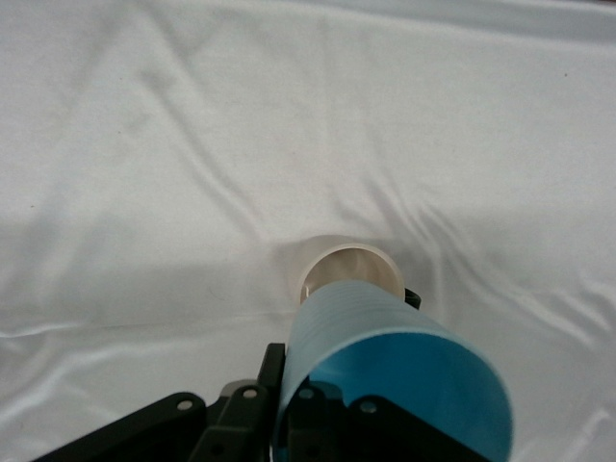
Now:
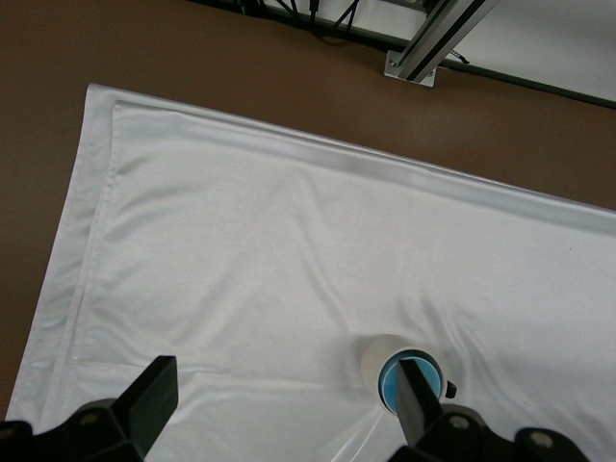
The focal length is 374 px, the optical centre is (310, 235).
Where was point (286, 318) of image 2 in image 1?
[164, 234]
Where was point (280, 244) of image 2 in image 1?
[131, 126]
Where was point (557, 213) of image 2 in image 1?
[546, 21]
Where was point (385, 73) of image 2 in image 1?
out of view
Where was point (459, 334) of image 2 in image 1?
[420, 218]
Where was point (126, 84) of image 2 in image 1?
out of view
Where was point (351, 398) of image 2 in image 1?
[282, 328]
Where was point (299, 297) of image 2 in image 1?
[178, 202]
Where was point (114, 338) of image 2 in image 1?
out of view
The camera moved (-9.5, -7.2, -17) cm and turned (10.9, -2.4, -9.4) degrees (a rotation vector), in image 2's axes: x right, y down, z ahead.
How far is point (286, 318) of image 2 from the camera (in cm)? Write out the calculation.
Same point in image 1: (164, 234)
Lens distortion: small
With the camera's turn undone = (164, 234) rotated by (-10.9, 2.4, 9.4) degrees = (176, 282)
Disparity in x = 176 - 286 = -110 px
Pixels from centre = 176 - 310 = -134 px
Depth = (focal length * move right - pixels from centre * move ahead) / disparity = (374 * (-9.5) - (-134) * (-17)) / (-110) = (-3553 - 2278) / (-110) = -5831 / (-110) = 53.0 cm
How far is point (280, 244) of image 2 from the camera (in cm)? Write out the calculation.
Same point in image 1: (131, 126)
Lens distortion: small
With the camera's turn undone = (131, 126) rotated by (-10.9, 2.4, 9.4) degrees = (170, 176)
Disparity in x = 170 - 280 = -110 px
Pixels from centre = 170 - 310 = -140 px
Depth = (focal length * move right - pixels from centre * move ahead) / disparity = (374 * (-9.5) - (-140) * (-17)) / (-110) = (-3553 - 2380) / (-110) = -5933 / (-110) = 53.9 cm
